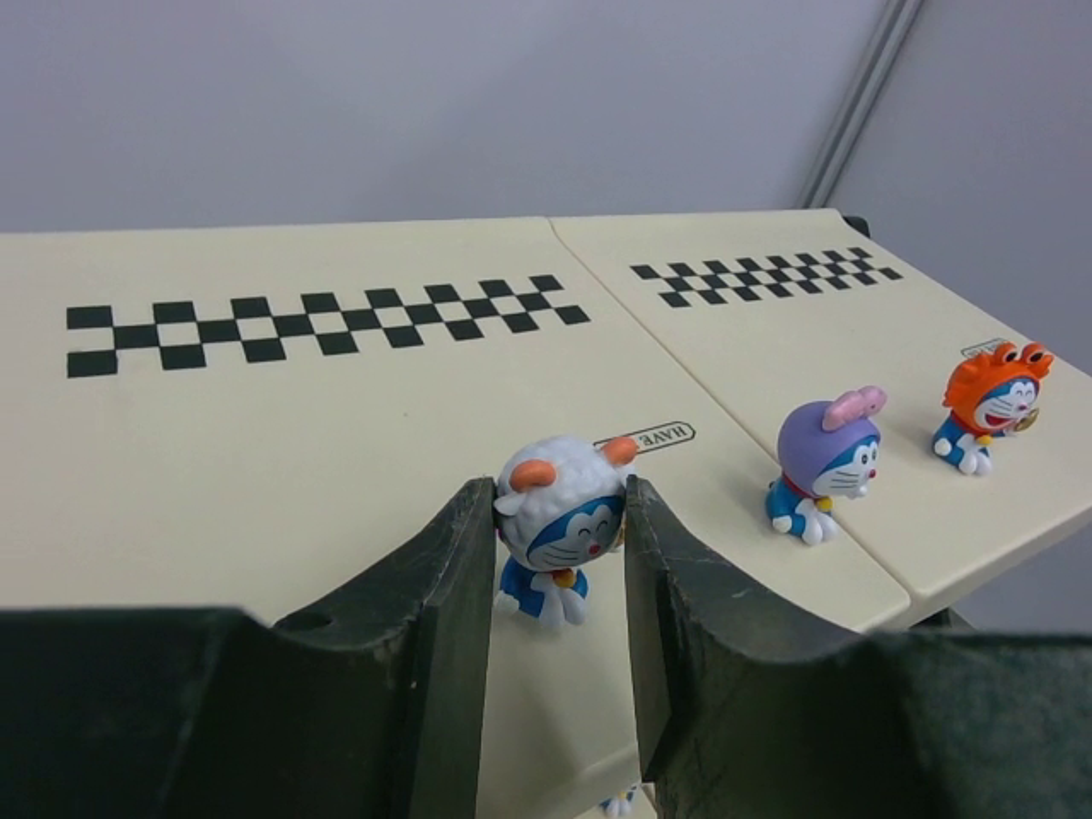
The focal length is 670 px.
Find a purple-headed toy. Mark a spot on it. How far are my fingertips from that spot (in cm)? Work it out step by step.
Where the fingertips would meet: at (558, 496), depth ≈ 14.9 cm
Purple-headed toy: at (828, 442), depth ≈ 18.5 cm
Forward = object depth − fingertip depth = 18.5 − 14.9 = 3.6 cm
Right of the fingertips ≈ 7.5 cm
Down from the fingertips ≈ -1.0 cm
Total distance = √(forward² + right² + down²) = √(3.6² + 7.5² + (-1.0)²) = 8.4 cm
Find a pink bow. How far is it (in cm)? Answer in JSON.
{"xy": [862, 401], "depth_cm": 18.3}
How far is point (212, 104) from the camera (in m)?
0.416
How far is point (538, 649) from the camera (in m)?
0.058
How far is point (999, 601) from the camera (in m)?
0.801
